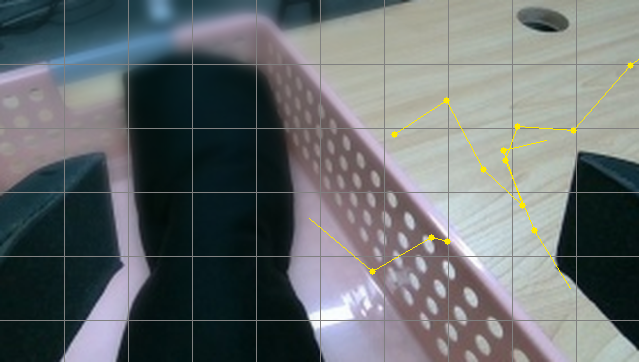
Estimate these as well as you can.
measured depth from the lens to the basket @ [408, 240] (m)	0.245
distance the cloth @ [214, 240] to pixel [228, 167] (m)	0.046
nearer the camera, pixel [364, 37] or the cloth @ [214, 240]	cloth @ [214, 240]
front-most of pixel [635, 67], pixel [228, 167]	pixel [228, 167]
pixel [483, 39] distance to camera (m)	0.475
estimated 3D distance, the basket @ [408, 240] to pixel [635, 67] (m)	0.340
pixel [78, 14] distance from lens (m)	1.710
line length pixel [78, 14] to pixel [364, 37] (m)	1.599
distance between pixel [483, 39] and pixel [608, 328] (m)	0.292
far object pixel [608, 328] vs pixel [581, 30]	pixel [581, 30]
